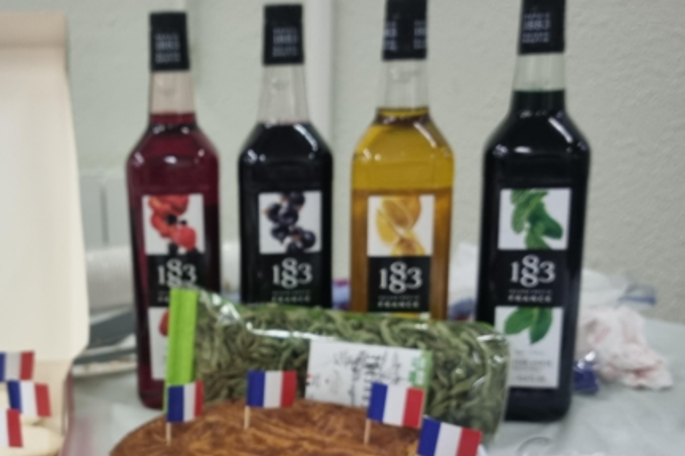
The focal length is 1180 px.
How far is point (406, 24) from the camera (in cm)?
79.2
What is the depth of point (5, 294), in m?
1.006
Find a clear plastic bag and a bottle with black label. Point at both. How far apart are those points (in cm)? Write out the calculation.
Clear plastic bag: at (296, 331), depth ≈ 85.1 cm
Bottle with black label: at (170, 202), depth ≈ 86.5 cm
Difference in the image plane ≈ 13.1 cm
Depth difference = 86.5 - 85.1 = 1.4 cm
Total distance = sqrt(difference in the image plane^2 + depth difference^2) = sqrt(13.1^2 + 1.4^2) = 13.2 cm
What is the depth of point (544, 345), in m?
0.854
